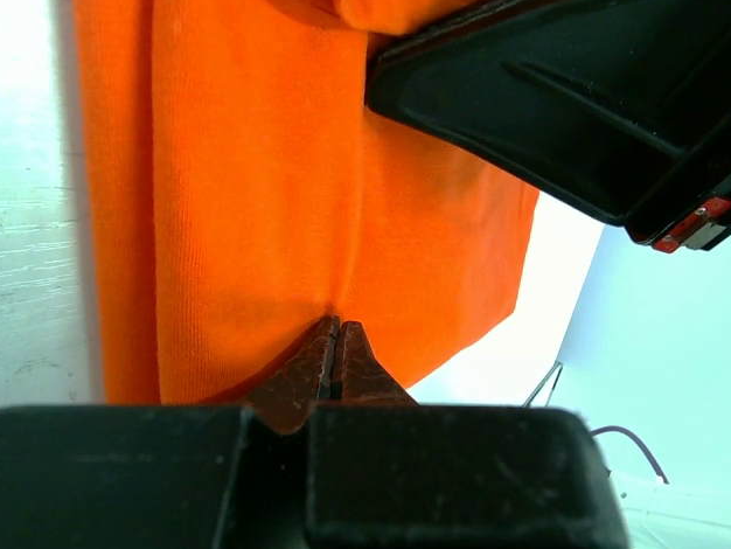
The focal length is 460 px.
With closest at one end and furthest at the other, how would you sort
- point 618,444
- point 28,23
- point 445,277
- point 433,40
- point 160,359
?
point 28,23, point 160,359, point 433,40, point 445,277, point 618,444

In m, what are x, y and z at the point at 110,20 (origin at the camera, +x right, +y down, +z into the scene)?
(-0.040, -0.040, 0.071)

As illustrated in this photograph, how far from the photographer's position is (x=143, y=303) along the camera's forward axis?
0.292ft

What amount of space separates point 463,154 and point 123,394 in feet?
0.439

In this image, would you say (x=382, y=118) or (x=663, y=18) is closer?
(x=663, y=18)

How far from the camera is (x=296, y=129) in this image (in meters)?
0.106

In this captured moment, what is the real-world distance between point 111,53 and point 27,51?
0.011 m

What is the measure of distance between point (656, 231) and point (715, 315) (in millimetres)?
705

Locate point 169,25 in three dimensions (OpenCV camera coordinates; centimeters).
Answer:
(-3.2, -4.1, 7.4)

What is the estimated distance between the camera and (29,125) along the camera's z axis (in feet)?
0.228

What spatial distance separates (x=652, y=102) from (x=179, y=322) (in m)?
0.127

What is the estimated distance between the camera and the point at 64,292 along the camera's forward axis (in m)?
0.082

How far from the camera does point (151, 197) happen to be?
0.276 ft

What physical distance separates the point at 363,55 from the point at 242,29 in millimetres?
36

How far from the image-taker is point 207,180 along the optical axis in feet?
0.290

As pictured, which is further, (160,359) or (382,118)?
(382,118)

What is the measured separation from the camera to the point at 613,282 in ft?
2.426

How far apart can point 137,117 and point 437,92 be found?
74 millimetres

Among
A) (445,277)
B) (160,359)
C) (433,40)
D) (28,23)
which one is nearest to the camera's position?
(28,23)

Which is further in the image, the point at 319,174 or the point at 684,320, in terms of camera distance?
the point at 684,320

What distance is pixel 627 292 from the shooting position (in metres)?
0.731

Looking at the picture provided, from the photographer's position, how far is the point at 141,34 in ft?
0.243

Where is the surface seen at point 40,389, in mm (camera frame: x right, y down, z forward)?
(-61, 22, 84)
